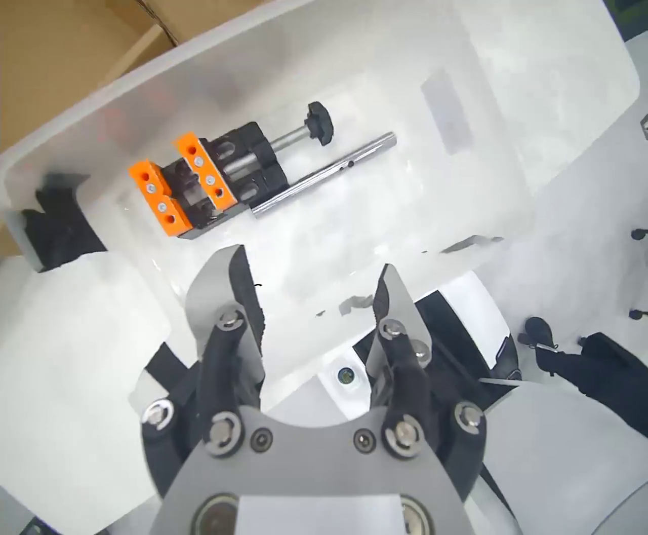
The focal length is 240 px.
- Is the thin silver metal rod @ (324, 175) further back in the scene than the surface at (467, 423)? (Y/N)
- Y
